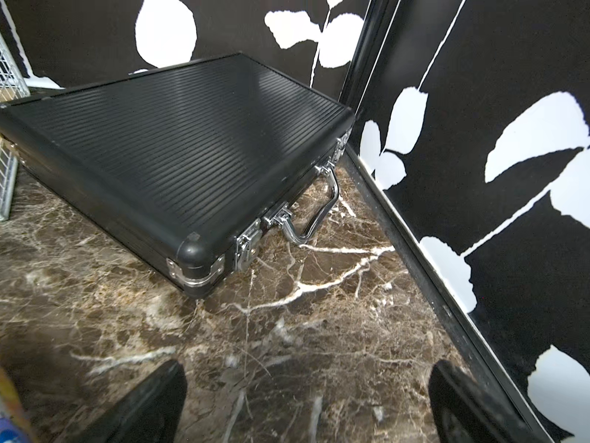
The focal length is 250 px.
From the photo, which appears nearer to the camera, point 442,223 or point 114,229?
point 114,229

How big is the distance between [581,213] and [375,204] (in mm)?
196

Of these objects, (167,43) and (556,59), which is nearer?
(556,59)

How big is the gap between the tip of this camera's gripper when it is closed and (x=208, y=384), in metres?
0.10

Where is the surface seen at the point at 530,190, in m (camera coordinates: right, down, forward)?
(0.236, -0.029, 0.239)

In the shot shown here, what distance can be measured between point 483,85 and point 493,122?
43 millimetres

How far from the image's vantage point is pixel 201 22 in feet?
1.16

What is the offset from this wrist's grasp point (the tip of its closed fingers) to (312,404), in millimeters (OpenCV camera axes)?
(8, 66, 76)

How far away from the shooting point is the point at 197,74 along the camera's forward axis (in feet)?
1.01

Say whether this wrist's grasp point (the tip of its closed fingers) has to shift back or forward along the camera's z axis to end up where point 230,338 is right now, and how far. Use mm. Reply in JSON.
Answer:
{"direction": "forward", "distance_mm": 92}

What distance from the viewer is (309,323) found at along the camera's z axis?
8.09 inches

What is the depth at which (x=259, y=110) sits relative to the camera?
0.29 meters

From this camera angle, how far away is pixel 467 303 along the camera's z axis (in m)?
0.30

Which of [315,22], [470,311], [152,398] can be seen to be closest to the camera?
[152,398]

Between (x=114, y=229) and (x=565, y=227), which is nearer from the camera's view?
(x=114, y=229)

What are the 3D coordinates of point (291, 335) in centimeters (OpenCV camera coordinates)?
(-0.2, 8.5, 19.6)

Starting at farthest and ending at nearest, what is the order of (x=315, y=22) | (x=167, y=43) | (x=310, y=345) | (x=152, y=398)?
(x=315, y=22)
(x=167, y=43)
(x=310, y=345)
(x=152, y=398)

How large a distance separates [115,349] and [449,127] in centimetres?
39.9

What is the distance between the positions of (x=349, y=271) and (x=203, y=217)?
0.487ft

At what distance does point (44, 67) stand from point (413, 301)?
52.5cm

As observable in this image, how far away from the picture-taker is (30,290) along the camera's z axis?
0.587 feet

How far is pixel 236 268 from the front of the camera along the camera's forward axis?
0.21 meters

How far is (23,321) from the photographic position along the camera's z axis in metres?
0.17

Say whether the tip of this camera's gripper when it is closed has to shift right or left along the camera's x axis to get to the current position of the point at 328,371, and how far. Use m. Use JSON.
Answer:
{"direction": "right", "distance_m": 0.022}

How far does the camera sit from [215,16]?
353 millimetres

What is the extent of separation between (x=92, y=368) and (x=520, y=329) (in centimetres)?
38.0

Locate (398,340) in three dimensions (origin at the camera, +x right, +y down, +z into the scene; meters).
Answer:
(0.091, 0.098, 0.212)
